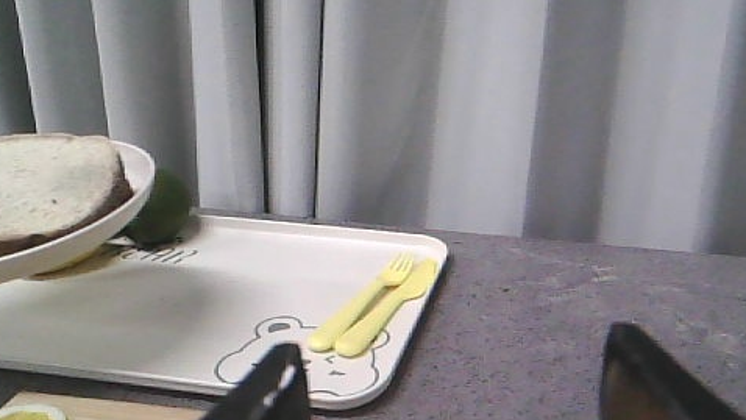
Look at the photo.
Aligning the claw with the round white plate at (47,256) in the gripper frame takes 25 cm to the left and 14 cm down.
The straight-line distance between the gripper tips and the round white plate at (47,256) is 44 cm.
